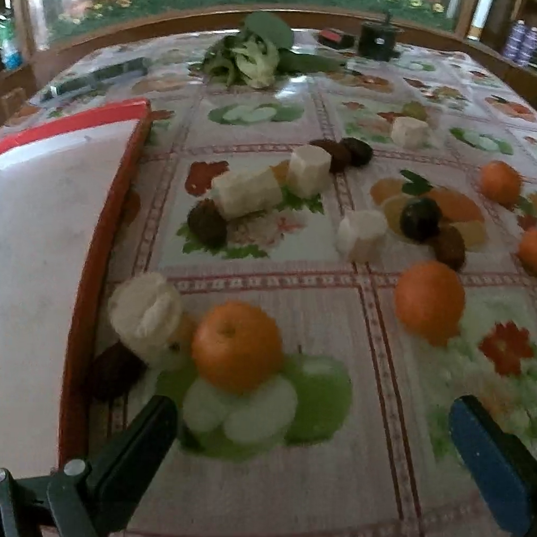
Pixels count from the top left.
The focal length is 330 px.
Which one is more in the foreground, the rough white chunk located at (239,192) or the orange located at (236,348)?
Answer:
the orange
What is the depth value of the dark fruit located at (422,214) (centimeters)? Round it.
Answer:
approximately 18 cm
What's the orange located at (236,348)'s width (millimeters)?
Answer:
approximately 34 mm
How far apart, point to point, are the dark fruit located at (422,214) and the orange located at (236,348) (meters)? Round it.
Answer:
approximately 0.13 m
